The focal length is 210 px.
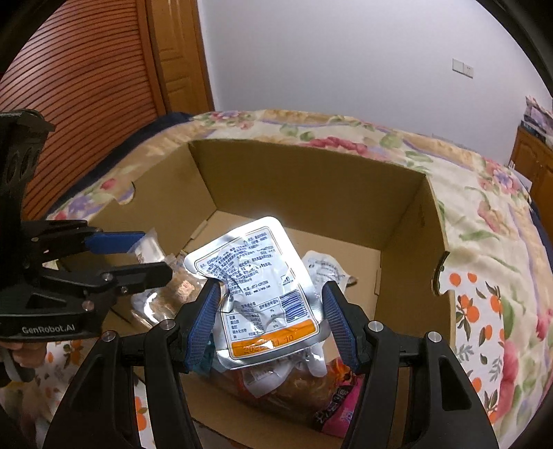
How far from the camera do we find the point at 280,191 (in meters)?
0.267

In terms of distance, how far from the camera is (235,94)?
152.3 centimetres

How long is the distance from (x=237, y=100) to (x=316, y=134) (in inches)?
51.22

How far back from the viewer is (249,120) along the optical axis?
0.739m

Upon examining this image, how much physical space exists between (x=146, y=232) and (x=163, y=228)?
0.088 ft

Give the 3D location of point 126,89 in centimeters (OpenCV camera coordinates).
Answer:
(-53.2, -51.5, 52.4)

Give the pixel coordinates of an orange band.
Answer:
[275,338]

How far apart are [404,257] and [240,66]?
5.857 ft

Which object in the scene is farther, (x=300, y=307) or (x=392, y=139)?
(x=392, y=139)

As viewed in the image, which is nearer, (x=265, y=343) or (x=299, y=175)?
(x=265, y=343)

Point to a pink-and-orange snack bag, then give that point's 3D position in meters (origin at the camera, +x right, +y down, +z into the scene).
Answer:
(335, 399), at (0.053, 0.140, 0.127)

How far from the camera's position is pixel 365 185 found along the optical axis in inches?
8.29

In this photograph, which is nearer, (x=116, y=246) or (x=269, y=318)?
(x=269, y=318)

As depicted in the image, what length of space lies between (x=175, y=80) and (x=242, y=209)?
1.565 meters

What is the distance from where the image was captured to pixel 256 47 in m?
1.160

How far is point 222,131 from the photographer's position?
679 millimetres

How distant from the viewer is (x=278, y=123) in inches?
28.12

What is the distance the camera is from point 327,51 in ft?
3.376

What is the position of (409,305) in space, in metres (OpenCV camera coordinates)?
(0.107, 0.059, 0.132)
